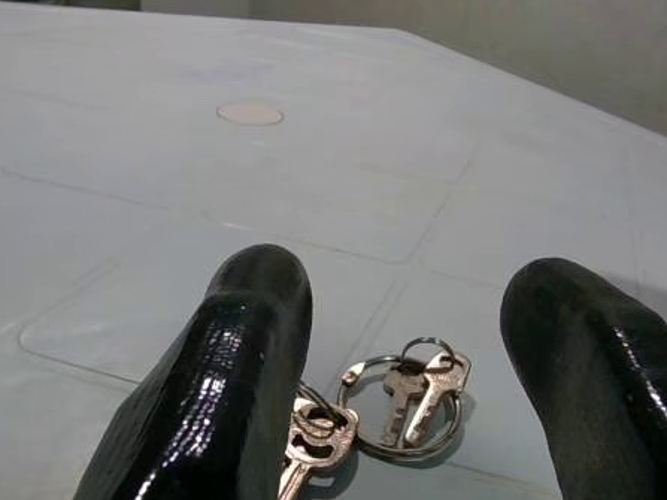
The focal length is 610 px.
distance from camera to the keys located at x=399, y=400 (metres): 0.20
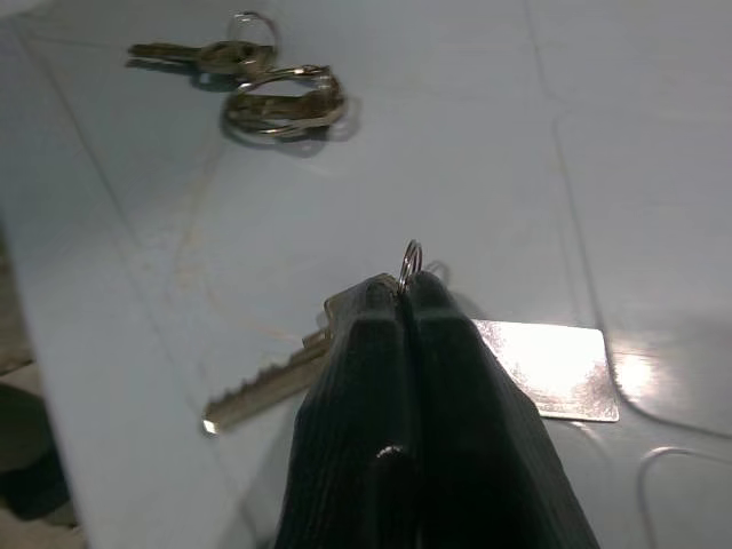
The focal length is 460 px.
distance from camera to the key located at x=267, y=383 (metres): 0.11
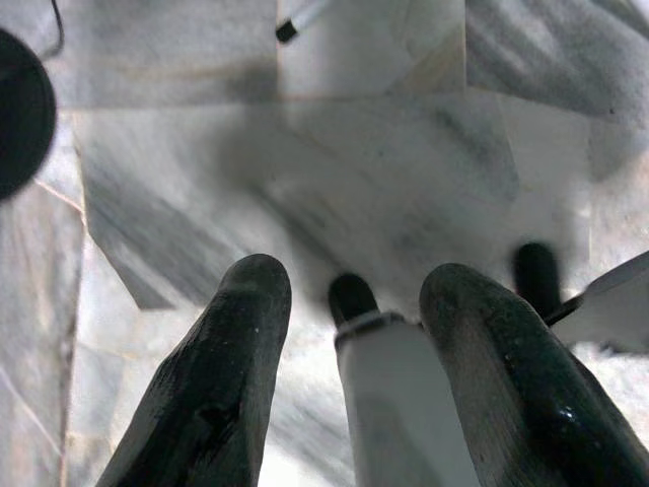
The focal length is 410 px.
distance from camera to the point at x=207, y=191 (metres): 0.64
